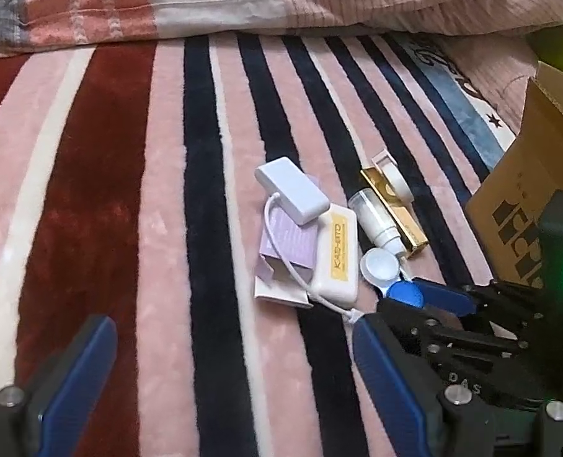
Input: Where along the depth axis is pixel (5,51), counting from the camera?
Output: The camera is 314 mm from pixel (5,51).
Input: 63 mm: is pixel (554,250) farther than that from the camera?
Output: yes
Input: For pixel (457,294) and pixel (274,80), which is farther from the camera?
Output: The more distant is pixel (274,80).
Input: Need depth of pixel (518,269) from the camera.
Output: Maybe 296 mm.
